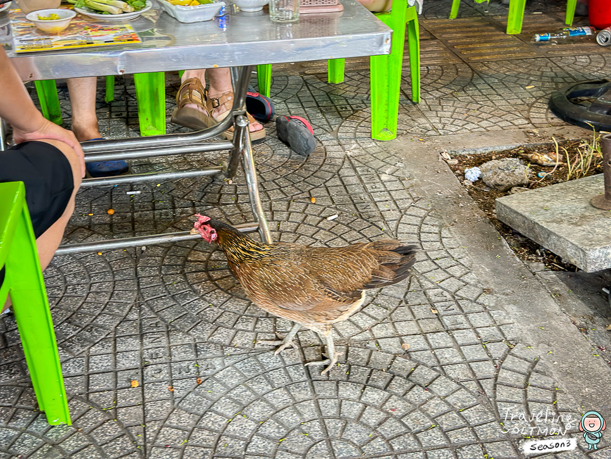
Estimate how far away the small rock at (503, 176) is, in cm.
414.5
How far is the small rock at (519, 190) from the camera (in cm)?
398.2
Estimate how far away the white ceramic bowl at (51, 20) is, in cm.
247.3
